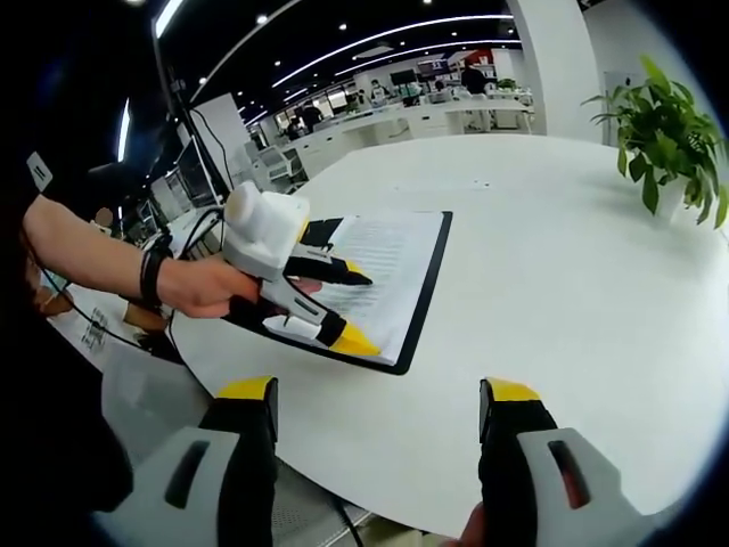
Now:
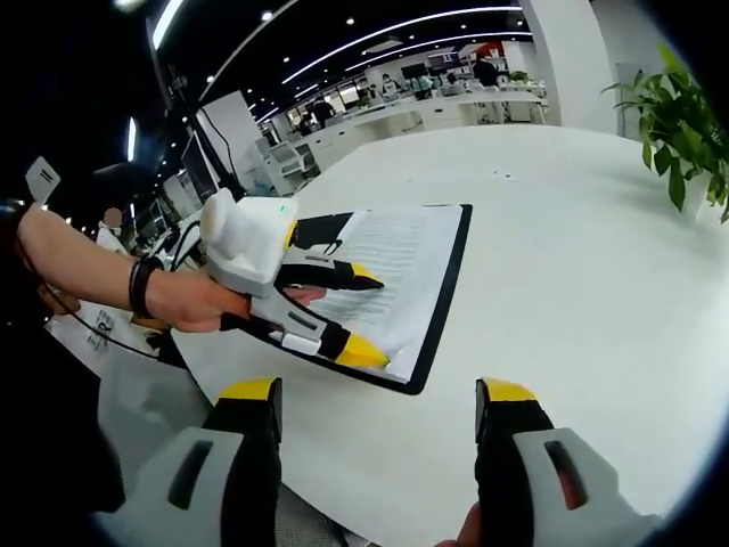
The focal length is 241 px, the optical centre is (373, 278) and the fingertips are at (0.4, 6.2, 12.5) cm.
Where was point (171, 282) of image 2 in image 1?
[183, 268]
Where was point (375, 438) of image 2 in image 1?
[367, 414]
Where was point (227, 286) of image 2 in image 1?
[242, 270]
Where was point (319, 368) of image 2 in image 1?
[314, 356]
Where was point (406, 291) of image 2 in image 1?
[392, 287]
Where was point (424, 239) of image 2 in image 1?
[408, 243]
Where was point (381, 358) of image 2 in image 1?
[372, 347]
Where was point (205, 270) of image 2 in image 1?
[220, 256]
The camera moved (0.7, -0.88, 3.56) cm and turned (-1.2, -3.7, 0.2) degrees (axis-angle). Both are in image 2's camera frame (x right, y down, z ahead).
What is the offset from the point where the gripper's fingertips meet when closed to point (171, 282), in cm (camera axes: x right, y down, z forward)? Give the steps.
Match in image 1: (183, 268)
Lens distortion: too large to triangulate
Depth ≈ 16.7 cm
Right of the camera ≈ -19.0 cm
Down from the camera ≈ 0.4 cm
Offset = (right, down, depth) − fingertips = (-19.0, 0.4, 16.7) − (0.4, 6.2, 12.5) = (-19.4, -5.8, 4.2) cm
Between the fingers? no
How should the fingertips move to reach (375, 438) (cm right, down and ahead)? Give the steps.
Match in image 1: (367, 414)
Lens distortion: too large to triangulate
Depth ≈ 17.6 cm
Right of the camera ≈ 0.2 cm
Down from the camera ≈ 13.9 cm
Offset = (right, down, depth) − fingertips = (0.2, 13.9, 17.6) − (0.4, 6.2, 12.5) = (-0.2, 7.7, 5.1) cm
Between the fingers? no
